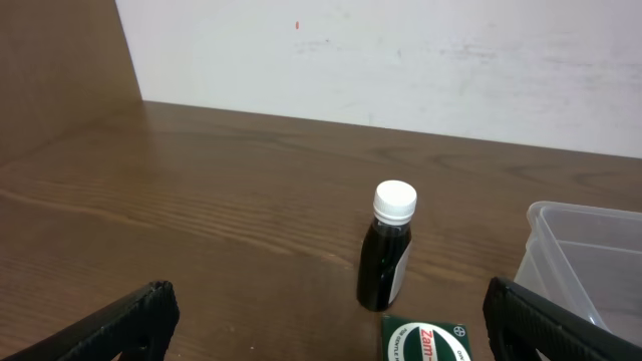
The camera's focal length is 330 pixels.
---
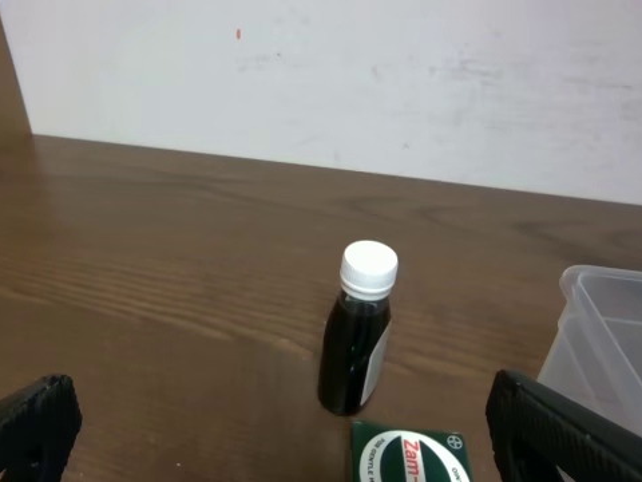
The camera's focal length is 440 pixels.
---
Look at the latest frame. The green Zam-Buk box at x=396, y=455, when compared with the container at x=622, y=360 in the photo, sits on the left.
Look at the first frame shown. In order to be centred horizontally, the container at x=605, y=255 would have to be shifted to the left.
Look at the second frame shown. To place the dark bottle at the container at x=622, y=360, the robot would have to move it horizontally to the right in the image.
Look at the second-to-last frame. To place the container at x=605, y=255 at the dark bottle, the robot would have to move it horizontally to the left in the image.
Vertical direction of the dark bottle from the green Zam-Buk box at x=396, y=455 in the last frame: up
